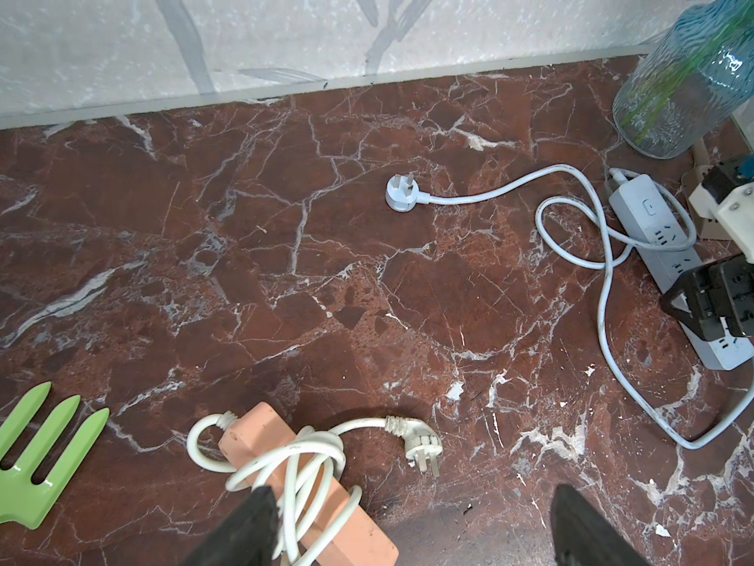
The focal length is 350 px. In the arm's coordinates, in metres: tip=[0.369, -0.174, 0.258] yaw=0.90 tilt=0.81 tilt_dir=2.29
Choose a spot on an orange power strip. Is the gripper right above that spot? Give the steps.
Orange power strip: pixel (350, 529)
Going straight down, the gripper lands at: (367, 453)
Offset right in the image ≈ -0.015 m
Offset up in the image ≈ -0.047 m
Image right, in the arm's axes = (cos(yaw), sin(yaw)) = (cos(0.90), sin(0.90)) = (0.622, 0.783)
Image up, in the arm's axes = (-sin(yaw), cos(yaw)) = (-0.783, 0.622)
Move = offset right × image right + offset up × image up = -0.015 × (0.622, 0.783) + (-0.047) × (-0.783, 0.622) = (0.027, -0.041) m
Goal = tip + move = (0.369, -0.174) + (0.027, -0.041) = (0.396, -0.215) m
Length of the move = √(0.027² + (-0.041)²) = 0.049 m
Lined up (within 0.02 m)? 0.049 ≥ 0.02, so no
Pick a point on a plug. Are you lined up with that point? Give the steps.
Plug: pixel (398, 192)
Going straight down, the gripper lands at: (367, 453)
Offset right in the image ≈ 0.023 m
Offset up in the image ≈ 0.253 m
Image right, in the arm's axes = (cos(yaw), sin(yaw)) = (cos(0.90), sin(0.90)) = (0.622, 0.783)
Image up, in the arm's axes = (-sin(yaw), cos(yaw)) = (-0.783, 0.622)
Move = offset right × image right + offset up × image up = 0.023 × (0.622, 0.783) + 0.253 × (-0.783, 0.622) = (-0.184, 0.175) m
Goal = tip + move = (0.369, -0.174) + (-0.184, 0.175) = (0.185, 0.001) m
Length of the move = √((-0.184)² + 0.175²) = 0.254 m
Lined up (within 0.02 m)? 0.254 ≥ 0.02, so no
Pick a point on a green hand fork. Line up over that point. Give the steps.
Green hand fork: pixel (33, 455)
Going straight down, the gripper lands at: (367, 453)
Offset right in the image ≈ -0.268 m
Offset up in the image ≈ 0.003 m
Image right, in the arm's axes = (cos(yaw), sin(yaw)) = (cos(0.90), sin(0.90)) = (0.622, 0.783)
Image up, in the arm's axes = (-sin(yaw), cos(yaw)) = (-0.783, 0.622)
Move = offset right × image right + offset up × image up = -0.268 × (0.622, 0.783) + 0.003 × (-0.783, 0.622) = (-0.169, -0.208) m
Goal = tip + move = (0.369, -0.174) + (-0.169, -0.208) = (0.200, -0.382) m
Length of the move = √((-0.169)² + (-0.208)²) = 0.268 m
Lined up before the move (within 0.02 m)? 0.268 ≥ 0.02, so no
